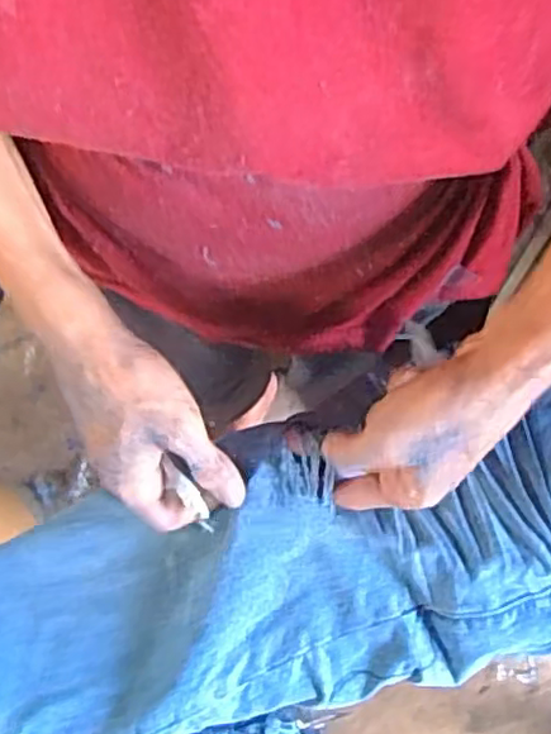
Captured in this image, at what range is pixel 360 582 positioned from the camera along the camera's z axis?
0.456 metres

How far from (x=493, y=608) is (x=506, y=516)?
5.6 cm

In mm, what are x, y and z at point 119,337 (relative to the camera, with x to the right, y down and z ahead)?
(-78, -12, 417)

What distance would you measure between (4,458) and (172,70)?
1363mm

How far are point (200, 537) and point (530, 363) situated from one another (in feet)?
0.763

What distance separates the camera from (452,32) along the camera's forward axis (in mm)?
280

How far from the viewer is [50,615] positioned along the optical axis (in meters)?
0.501

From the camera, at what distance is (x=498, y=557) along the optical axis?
17.28 inches

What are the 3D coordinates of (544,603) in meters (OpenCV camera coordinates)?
(0.165, 0.146, 0.446)

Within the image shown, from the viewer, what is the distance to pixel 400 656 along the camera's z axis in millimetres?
456

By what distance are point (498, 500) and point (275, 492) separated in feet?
0.449

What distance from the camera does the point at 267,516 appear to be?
458 mm

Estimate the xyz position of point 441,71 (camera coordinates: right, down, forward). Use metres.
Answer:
(0.062, -0.105, 0.298)

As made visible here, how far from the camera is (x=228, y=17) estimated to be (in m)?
0.265

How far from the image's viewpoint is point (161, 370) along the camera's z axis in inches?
16.68

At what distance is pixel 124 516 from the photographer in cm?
51.6

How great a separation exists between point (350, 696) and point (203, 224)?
30.1 cm
